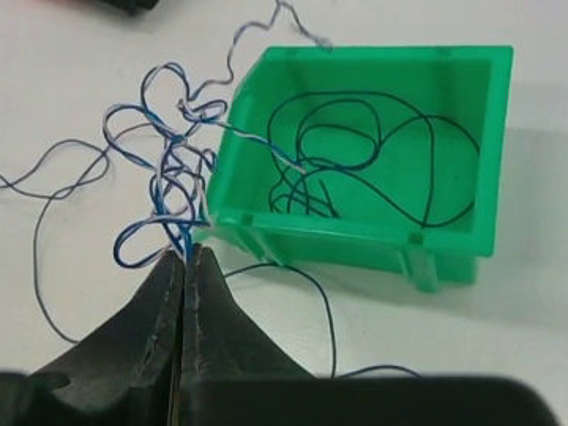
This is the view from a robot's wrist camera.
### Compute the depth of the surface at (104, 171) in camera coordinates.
483 mm

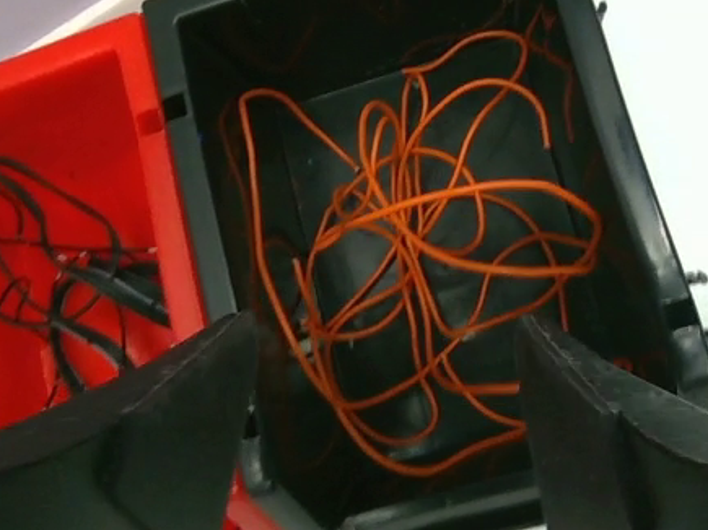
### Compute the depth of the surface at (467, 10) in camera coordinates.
204 mm

